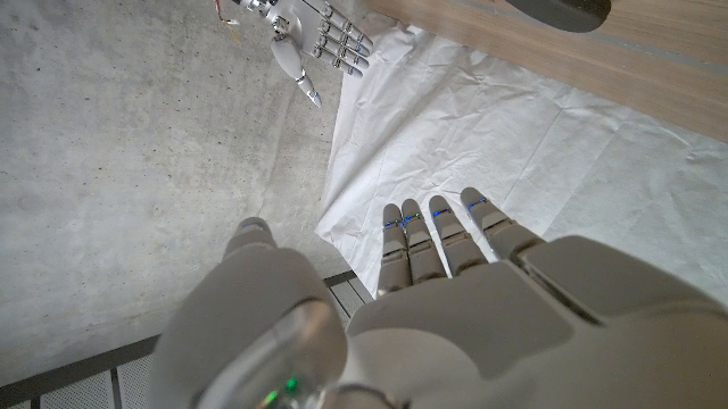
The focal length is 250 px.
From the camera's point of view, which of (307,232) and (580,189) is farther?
(307,232)

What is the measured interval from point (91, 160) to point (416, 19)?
1.00m

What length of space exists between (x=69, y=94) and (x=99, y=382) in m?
1.05

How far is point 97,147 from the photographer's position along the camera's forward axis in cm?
70.6

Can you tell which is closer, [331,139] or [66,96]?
[66,96]

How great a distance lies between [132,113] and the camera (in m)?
0.71

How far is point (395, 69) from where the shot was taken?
34.78 inches

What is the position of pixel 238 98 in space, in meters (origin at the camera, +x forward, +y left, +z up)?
(0.858, 0.432, 0.373)

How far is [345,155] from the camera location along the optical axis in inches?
41.58

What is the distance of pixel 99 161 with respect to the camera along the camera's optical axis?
0.73m

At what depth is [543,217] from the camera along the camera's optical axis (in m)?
0.61

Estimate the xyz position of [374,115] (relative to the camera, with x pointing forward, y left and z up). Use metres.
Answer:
(0.952, -0.036, 0.354)

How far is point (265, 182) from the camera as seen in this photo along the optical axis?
44.47 inches

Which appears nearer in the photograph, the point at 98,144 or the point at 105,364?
the point at 98,144

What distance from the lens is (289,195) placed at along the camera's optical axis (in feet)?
4.13

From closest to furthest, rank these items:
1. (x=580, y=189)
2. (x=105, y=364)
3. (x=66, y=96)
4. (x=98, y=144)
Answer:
(x=580, y=189) → (x=66, y=96) → (x=98, y=144) → (x=105, y=364)

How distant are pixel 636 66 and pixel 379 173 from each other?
26.05 inches

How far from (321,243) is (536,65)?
4.544 feet

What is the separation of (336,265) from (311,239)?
0.45 meters

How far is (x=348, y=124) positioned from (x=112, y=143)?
735mm

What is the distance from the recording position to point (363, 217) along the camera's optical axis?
1.02 meters

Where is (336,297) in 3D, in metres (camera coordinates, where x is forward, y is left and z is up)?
(1.908, 0.220, -0.557)

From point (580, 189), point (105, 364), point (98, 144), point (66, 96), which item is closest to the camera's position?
point (580, 189)
